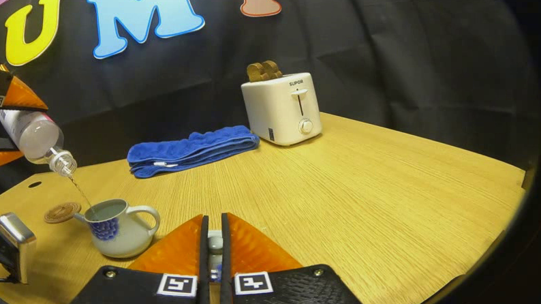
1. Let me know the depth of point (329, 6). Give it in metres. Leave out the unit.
0.599
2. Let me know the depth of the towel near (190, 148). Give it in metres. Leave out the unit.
0.529
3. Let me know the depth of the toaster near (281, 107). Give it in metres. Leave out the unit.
0.465
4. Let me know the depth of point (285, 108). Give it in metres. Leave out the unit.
0.465
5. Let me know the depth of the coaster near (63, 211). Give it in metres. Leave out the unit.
0.259
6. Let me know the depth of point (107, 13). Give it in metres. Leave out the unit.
0.410
